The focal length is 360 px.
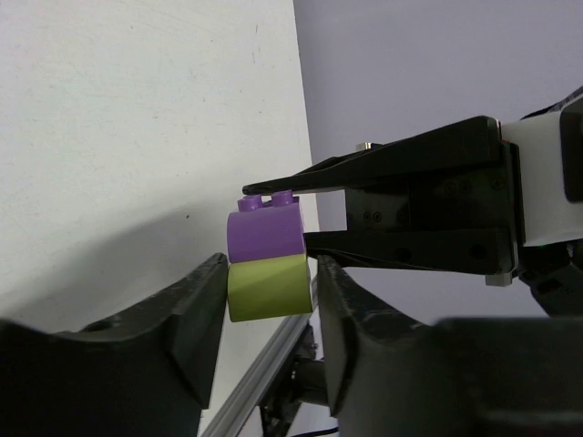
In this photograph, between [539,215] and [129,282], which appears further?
[129,282]

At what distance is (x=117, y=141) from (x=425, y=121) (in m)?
0.542

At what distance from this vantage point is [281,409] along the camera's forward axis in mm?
502

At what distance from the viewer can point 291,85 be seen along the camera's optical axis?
1.906ft

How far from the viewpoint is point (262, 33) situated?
0.485 metres

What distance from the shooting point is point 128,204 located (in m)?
0.267

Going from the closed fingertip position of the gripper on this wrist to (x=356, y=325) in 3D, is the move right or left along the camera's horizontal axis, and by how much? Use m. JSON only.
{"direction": "right", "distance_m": 0.020}

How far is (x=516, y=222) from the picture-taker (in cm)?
16.8

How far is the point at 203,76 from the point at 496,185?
0.966 feet

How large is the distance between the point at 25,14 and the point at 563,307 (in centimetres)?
38.4

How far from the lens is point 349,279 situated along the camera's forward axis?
0.112m

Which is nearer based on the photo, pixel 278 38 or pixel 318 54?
pixel 278 38

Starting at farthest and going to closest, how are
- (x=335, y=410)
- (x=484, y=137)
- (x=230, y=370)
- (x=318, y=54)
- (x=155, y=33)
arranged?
(x=318, y=54), (x=230, y=370), (x=155, y=33), (x=484, y=137), (x=335, y=410)

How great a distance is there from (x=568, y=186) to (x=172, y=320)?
16.8 centimetres

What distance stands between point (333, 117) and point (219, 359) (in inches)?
19.29

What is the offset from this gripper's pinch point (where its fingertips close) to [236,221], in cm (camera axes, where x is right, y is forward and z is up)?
(-1.6, 0.5, 1.7)

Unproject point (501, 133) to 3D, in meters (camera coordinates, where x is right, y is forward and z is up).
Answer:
(0.103, 0.169, 0.042)

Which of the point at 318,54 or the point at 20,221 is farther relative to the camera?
the point at 318,54

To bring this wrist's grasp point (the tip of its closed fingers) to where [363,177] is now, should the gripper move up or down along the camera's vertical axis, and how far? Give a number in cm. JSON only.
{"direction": "up", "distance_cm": 3.9}

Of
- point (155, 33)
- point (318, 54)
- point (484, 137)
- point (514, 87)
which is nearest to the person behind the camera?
point (484, 137)

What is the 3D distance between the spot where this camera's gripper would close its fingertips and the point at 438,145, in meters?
0.094

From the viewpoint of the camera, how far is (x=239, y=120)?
1.383 ft

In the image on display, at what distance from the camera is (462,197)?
0.174 meters

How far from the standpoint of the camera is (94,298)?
238 millimetres

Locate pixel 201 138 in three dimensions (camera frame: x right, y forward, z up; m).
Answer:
(-0.082, 0.352, 0.082)

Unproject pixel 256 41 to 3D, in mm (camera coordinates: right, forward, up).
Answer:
(-37, 466, 237)

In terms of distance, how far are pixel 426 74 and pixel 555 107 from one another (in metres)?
0.452
